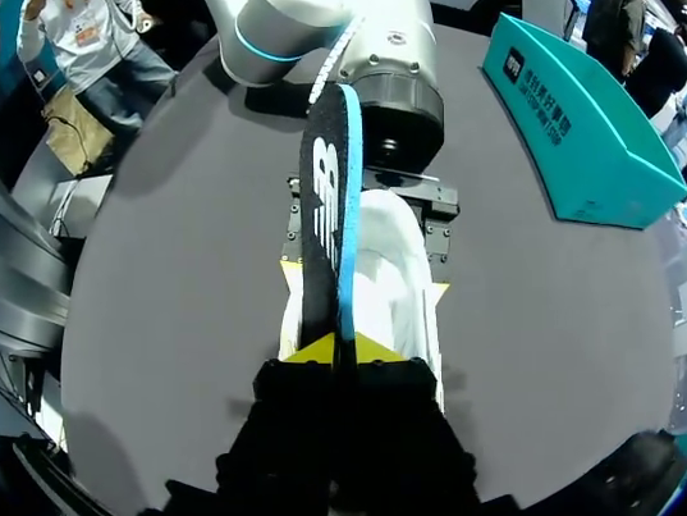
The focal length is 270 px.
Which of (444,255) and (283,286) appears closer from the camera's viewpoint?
(444,255)

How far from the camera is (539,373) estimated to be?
199 millimetres

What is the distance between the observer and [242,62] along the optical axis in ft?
0.757

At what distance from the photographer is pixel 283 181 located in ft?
0.903

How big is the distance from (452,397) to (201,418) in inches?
8.51

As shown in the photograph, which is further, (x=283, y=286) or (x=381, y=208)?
(x=283, y=286)

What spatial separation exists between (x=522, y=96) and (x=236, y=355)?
50.1 centimetres

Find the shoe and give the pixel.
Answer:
[393,274]

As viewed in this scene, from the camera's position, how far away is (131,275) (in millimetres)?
229

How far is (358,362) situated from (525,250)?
0.252m

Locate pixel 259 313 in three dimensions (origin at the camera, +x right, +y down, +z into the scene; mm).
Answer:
(-72, 48, 223)

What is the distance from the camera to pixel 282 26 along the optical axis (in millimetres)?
178

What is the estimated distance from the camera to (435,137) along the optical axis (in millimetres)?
141

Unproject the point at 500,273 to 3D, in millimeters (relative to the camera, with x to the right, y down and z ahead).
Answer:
(157, 18, 239)

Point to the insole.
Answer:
(328, 224)

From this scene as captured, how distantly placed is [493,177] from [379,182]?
0.191 metres

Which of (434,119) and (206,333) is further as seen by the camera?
(206,333)

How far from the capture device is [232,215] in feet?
0.849

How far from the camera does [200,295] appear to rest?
22.7cm
